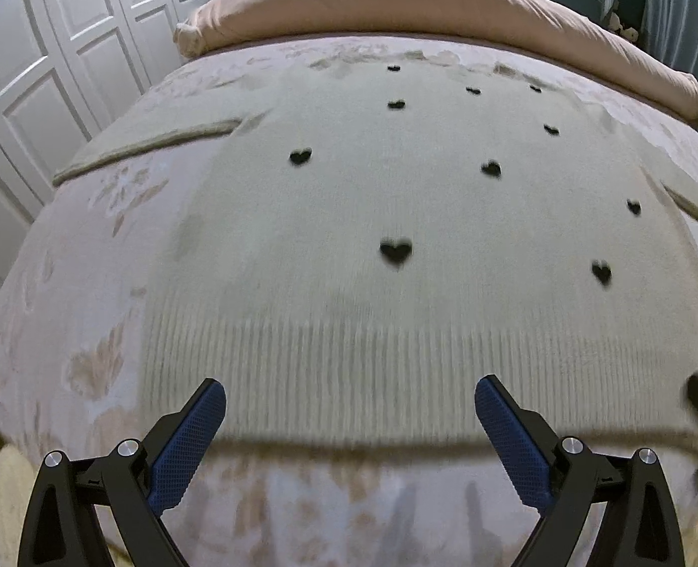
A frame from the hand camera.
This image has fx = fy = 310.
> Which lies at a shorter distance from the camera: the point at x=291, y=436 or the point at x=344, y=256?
the point at x=291, y=436
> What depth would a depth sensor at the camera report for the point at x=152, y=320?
16.5 cm
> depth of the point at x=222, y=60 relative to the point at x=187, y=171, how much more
19.5 cm
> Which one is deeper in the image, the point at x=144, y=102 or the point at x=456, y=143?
the point at x=144, y=102
